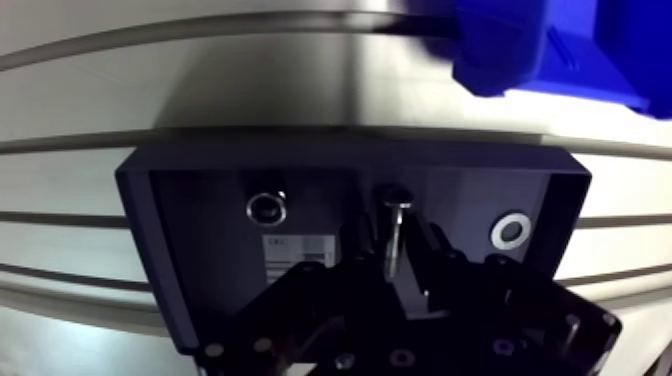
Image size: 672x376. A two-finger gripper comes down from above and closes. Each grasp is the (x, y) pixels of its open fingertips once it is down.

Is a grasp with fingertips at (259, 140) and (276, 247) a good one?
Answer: No

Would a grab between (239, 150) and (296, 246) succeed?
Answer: No

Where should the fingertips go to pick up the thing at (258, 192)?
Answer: [[225, 187], [310, 210]]

